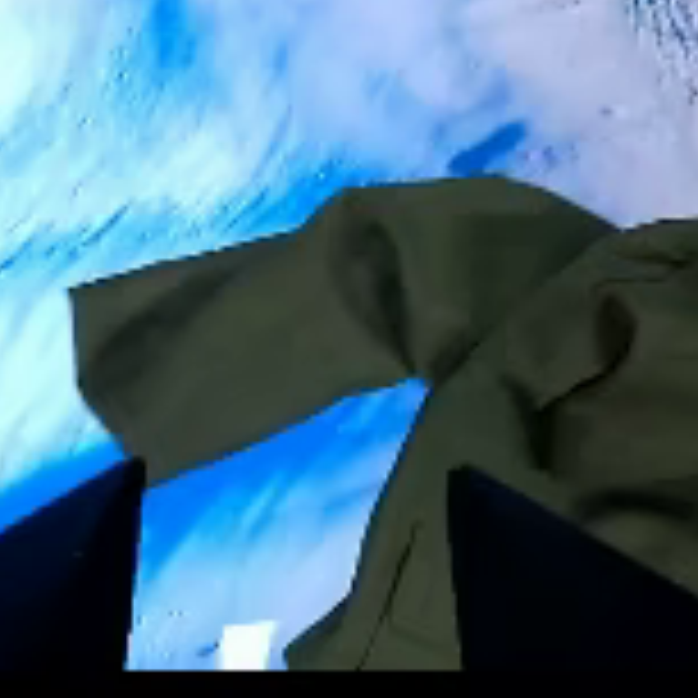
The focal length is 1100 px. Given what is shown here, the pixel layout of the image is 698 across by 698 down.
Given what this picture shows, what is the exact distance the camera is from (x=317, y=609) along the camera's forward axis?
1.647ft

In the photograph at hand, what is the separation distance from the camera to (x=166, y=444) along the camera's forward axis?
47.1 centimetres

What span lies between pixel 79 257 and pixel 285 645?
197 mm

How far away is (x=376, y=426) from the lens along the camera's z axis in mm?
511

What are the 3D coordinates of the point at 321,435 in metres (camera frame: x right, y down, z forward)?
(-0.013, 0.040, 0.502)

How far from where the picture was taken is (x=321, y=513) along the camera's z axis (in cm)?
50.1

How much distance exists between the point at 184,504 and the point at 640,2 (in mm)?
349

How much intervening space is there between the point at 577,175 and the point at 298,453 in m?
0.204

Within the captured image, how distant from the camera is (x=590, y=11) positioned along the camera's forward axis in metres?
0.567

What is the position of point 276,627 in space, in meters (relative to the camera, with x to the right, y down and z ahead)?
(-0.033, 0.125, 0.494)

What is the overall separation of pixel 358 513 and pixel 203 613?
0.276ft

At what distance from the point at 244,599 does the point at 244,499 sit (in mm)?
44

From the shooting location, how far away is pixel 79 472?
46.8 cm

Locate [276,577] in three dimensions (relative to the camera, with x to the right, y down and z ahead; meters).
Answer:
(-0.033, 0.102, 0.493)

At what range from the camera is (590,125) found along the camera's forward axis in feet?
1.858

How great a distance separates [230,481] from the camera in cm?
48.5

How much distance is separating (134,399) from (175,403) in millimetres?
18

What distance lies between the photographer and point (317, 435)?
1.642ft
